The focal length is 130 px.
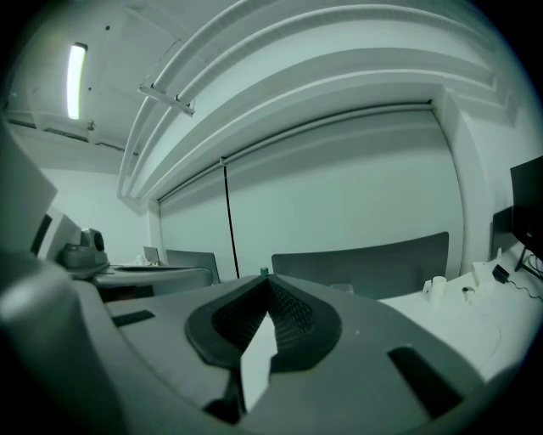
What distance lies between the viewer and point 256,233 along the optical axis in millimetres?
953

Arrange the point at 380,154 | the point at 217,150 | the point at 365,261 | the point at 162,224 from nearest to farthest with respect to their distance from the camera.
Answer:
the point at 365,261
the point at 380,154
the point at 217,150
the point at 162,224

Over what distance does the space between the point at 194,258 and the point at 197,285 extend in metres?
0.899

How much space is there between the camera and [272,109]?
25.84 inches

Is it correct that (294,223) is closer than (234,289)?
No

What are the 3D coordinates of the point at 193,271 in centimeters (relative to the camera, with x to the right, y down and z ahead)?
(-8.3, 6.1, 11.7)

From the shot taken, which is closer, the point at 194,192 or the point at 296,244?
the point at 296,244

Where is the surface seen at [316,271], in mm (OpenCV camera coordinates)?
(190, 241, 492)

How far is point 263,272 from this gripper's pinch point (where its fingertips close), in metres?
0.418

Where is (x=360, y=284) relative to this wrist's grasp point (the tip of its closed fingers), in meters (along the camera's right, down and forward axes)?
(0.368, 0.231, 0.310)

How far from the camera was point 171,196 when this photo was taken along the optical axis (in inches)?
63.72

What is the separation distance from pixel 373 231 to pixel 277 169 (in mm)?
731

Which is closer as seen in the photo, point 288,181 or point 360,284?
point 360,284

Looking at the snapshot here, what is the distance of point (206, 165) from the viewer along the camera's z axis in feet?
3.822

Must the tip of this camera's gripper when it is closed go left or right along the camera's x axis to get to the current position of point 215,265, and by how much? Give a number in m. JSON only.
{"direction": "left", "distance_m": 0.344}

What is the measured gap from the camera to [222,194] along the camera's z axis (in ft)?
3.664

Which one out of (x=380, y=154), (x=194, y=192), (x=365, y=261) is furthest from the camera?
(x=194, y=192)

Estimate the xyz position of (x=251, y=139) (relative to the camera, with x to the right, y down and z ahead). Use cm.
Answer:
(-14.8, -57.2, 90.2)

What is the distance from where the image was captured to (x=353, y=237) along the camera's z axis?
2.161ft

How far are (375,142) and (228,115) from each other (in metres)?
1.033

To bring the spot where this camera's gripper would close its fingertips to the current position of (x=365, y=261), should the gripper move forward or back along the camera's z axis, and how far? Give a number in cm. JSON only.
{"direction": "forward", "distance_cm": 30.4}

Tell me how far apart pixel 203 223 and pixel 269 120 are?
3.684ft

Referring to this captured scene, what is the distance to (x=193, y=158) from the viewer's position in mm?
1011

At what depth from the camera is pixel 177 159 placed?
118.5cm

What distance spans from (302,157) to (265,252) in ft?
2.351

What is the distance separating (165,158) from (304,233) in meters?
1.600

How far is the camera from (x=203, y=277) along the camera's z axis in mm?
120
